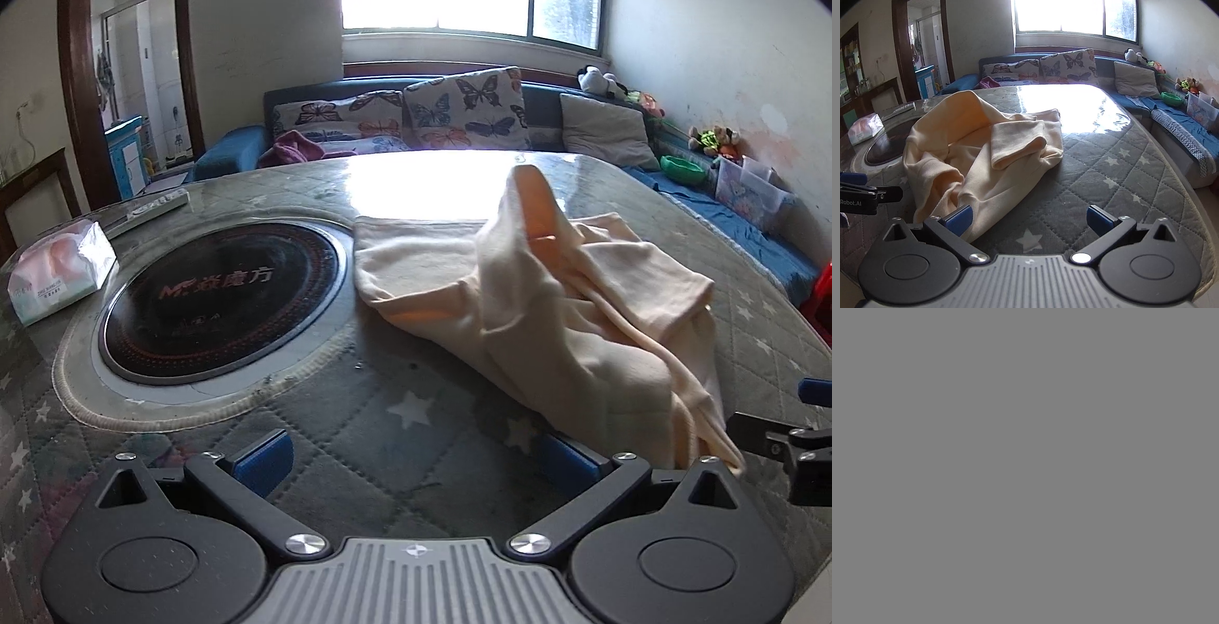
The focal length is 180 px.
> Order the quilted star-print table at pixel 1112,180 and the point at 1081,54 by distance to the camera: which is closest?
The quilted star-print table at pixel 1112,180
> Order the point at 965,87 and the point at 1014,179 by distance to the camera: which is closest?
The point at 1014,179
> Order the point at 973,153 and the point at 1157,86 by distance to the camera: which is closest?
The point at 973,153
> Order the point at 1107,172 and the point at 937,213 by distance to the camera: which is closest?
The point at 937,213
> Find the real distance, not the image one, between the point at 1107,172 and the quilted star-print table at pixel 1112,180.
1.7 centimetres
